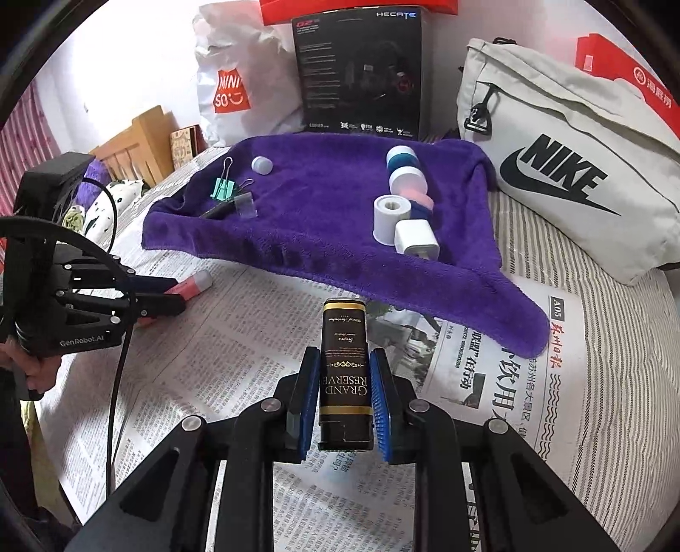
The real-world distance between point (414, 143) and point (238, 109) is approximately 0.31 m.
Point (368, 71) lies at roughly 0.29 m from the camera.
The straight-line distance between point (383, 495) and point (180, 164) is 1.01 m.
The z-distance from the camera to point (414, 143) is 0.27 m.
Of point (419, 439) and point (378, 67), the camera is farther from point (378, 67).
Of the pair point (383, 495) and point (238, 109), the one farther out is point (238, 109).
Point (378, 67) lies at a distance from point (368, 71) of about 0.02 m.
